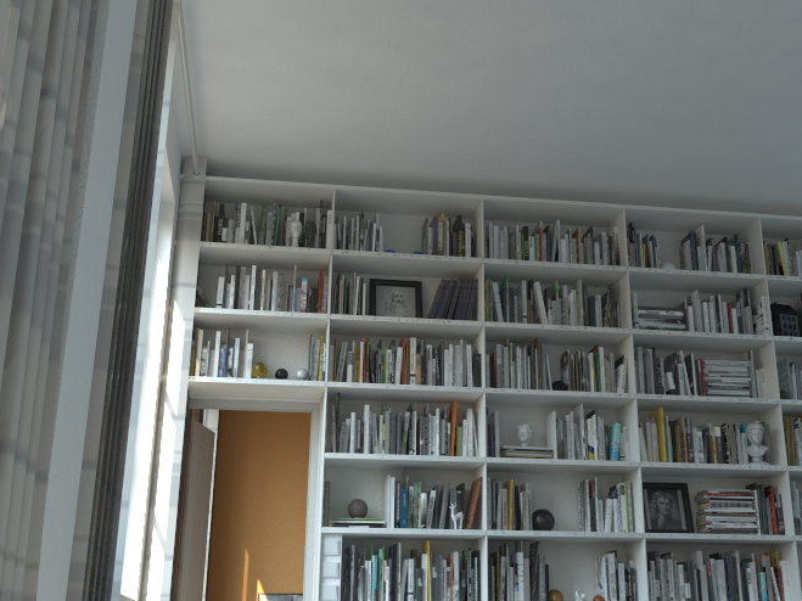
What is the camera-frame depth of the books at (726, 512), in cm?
594.8
